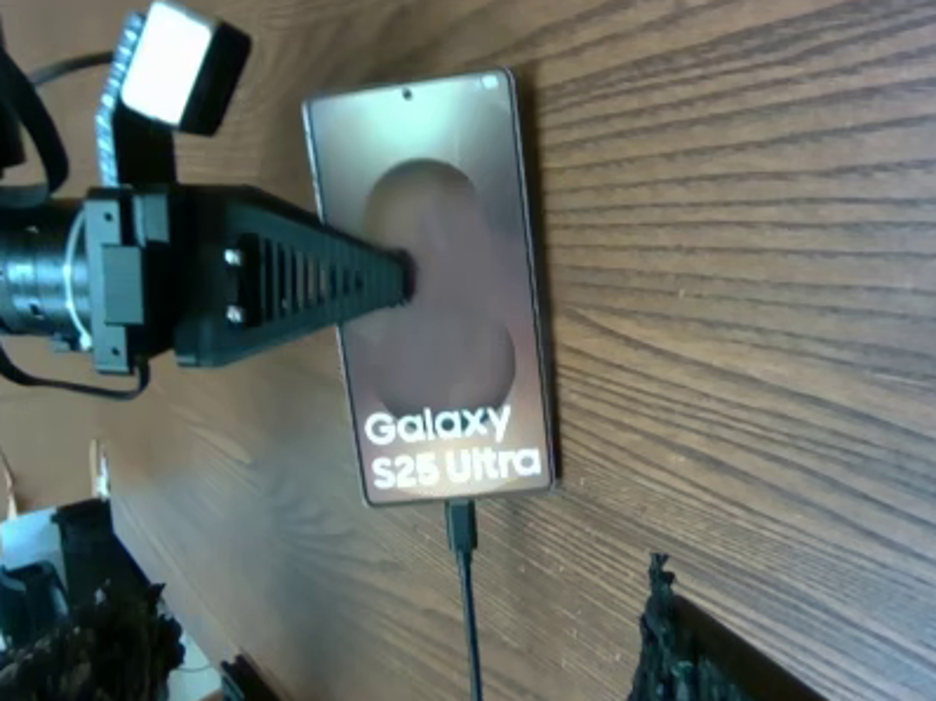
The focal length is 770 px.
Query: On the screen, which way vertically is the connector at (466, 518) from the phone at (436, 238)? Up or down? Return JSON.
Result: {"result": "down"}
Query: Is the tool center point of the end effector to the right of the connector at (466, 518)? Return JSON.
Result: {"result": false}
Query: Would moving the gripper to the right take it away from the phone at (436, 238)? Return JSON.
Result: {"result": false}
